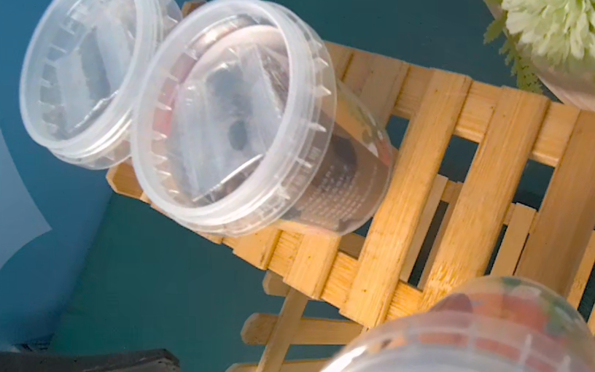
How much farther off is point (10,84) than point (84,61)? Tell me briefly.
Looks like 49.9 cm.
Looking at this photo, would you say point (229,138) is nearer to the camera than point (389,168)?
yes
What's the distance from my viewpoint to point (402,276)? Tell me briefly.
19.4 cm.
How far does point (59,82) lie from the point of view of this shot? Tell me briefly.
Its depth is about 22.2 cm.
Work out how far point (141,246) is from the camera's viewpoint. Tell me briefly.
Maybe 73.6 cm.
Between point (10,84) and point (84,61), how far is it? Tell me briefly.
That's roughly 55.9 cm.
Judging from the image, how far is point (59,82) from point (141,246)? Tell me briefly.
roughly 53.8 cm
